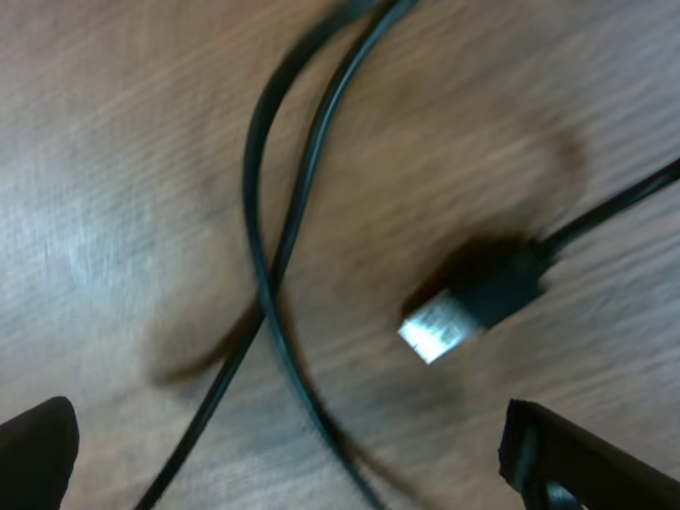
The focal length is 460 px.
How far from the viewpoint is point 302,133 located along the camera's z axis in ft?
0.327

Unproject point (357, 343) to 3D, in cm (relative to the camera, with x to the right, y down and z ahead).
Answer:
(0.4, 2.1, 11.1)

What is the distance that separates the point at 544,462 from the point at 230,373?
7.0 centimetres

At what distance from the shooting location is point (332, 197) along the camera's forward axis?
0.103m

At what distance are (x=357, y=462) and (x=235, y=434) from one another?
3.2 centimetres

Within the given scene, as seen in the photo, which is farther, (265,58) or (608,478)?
(265,58)

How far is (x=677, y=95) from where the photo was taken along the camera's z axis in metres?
0.099

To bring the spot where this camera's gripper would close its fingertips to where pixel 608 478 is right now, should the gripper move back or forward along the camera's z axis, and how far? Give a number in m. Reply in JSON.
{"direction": "back", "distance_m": 0.024}

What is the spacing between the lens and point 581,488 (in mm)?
76

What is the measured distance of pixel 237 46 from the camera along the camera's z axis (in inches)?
3.74

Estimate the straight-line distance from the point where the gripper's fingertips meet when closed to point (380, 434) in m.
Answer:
0.032

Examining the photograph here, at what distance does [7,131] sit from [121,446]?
0.085 metres

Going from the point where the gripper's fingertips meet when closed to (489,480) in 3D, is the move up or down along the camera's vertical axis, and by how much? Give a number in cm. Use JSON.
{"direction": "down", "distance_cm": 2.3}

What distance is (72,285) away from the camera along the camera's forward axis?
0.107 metres

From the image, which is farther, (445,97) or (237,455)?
(237,455)

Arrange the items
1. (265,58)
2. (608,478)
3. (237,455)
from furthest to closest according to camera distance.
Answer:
(237,455), (265,58), (608,478)

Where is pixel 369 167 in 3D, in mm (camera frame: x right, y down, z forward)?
(6, -19, 102)

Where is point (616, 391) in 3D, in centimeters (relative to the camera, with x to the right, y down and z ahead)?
(6.5, 3.2, 11.5)

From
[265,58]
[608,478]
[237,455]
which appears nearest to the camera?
[608,478]

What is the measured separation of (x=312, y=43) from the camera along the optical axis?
0.313 ft

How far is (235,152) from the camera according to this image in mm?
100

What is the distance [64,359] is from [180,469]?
0.043 m

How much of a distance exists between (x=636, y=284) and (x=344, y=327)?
6.6 cm

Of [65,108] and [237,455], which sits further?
[237,455]

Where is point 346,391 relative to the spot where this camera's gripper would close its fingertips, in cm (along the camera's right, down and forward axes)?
(1.1, -0.1, 2.0)

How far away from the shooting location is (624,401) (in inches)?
4.55
